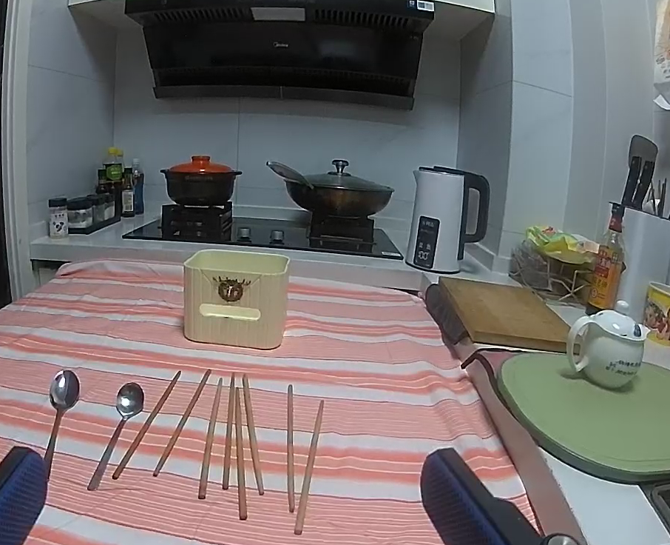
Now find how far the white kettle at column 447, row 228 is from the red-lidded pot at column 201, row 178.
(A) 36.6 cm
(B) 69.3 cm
B
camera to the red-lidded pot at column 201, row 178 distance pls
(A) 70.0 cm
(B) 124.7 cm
B
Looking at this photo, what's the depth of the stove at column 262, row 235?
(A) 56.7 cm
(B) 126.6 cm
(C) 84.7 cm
B
